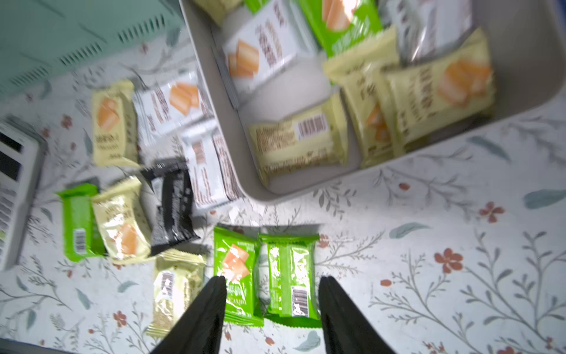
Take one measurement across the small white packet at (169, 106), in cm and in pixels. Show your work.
True span ≈ 4.2 cm
Opposite edges: (161, 86), (178, 128)
Span in the image = √((178 − 161)² + (128 − 86)²) = 45 px
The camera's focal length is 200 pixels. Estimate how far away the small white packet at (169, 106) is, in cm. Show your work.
Depth = focal length × true span ÷ span in the image = 200 × 4.2 ÷ 45 = 18.7 cm
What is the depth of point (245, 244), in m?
0.180
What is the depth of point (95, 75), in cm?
22.9
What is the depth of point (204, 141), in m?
0.186
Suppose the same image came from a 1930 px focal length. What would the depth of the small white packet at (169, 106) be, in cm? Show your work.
Depth = focal length × true span ÷ span in the image = 1930 × 4.2 ÷ 45 = 180.1 cm
